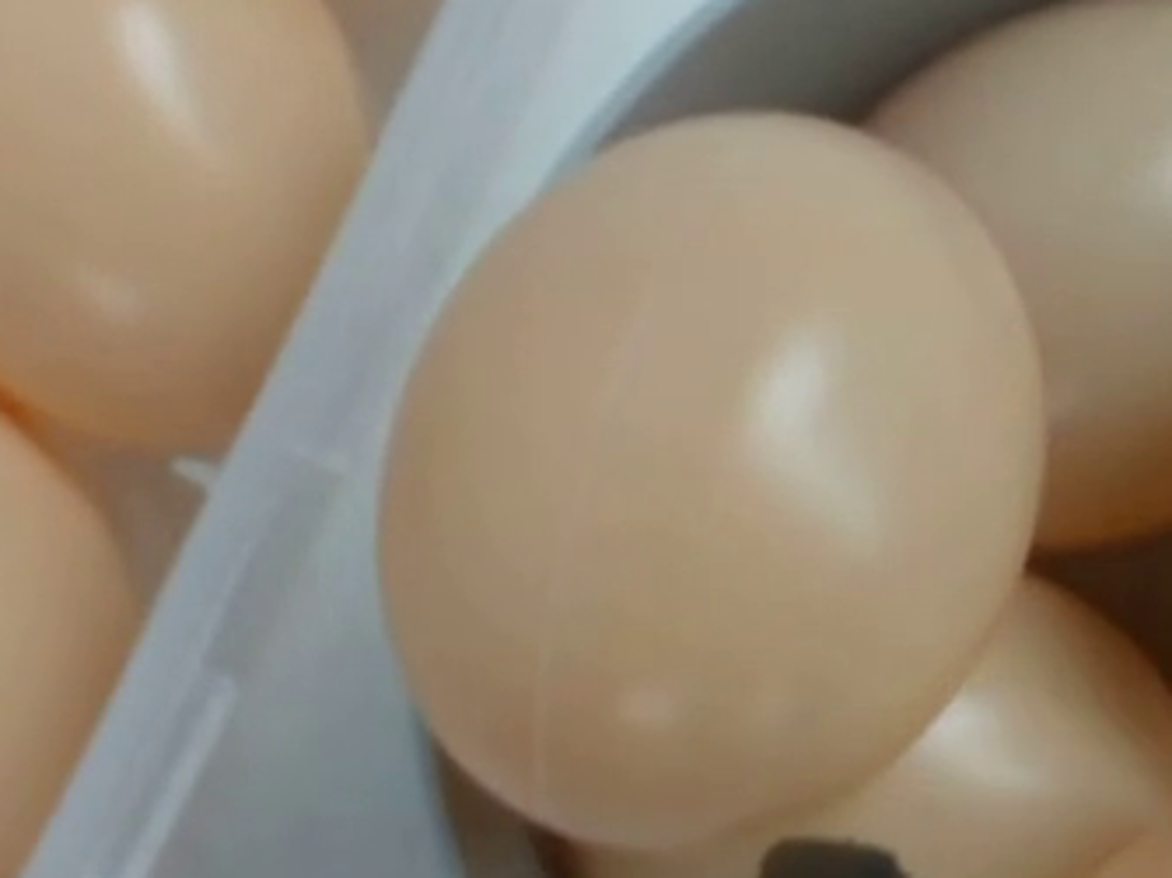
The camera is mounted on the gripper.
Exceeds 3 cm in width: the egg at <711, 470>?
Yes
